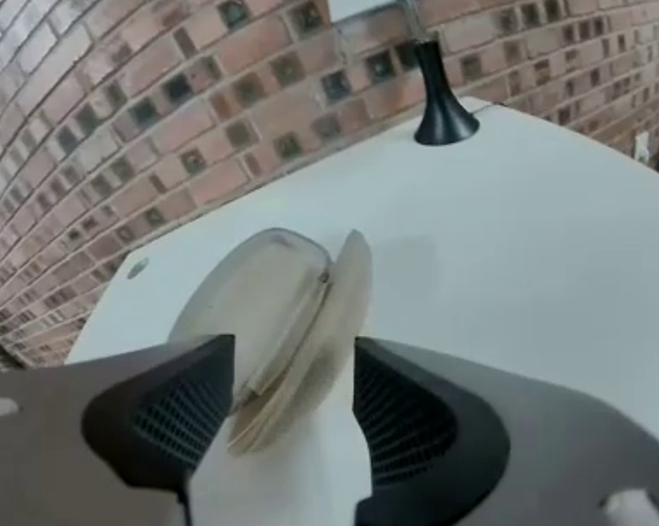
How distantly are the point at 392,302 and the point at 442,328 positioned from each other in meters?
0.045

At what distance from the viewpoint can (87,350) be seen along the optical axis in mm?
310

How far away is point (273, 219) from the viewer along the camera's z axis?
1.199ft

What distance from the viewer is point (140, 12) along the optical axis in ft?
0.711

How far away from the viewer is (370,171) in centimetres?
35.1

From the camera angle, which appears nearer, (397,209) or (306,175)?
(397,209)

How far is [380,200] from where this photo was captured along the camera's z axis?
302 mm

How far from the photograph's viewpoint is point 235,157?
0.409m

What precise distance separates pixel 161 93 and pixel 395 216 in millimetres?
407

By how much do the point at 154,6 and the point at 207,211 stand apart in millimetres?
376

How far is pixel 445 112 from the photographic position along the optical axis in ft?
0.990

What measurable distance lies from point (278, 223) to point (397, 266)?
0.185m

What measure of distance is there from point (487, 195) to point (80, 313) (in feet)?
3.427

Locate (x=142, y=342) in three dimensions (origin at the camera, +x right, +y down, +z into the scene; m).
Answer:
(-0.233, 0.111, 0.286)

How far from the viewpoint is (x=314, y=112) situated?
1.244 feet

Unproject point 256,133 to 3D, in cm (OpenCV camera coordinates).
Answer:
(-12.0, -21.4, 38.7)

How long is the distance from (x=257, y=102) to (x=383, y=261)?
31.8cm

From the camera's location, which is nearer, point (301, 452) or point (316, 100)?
point (301, 452)

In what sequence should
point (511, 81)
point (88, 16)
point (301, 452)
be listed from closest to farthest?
1. point (301, 452)
2. point (88, 16)
3. point (511, 81)

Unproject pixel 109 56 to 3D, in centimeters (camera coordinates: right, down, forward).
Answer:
(-35.1, -32.0, 24.6)

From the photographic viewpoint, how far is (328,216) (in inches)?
12.67

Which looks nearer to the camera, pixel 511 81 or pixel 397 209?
pixel 397 209

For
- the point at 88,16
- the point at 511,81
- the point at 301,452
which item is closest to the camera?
the point at 301,452
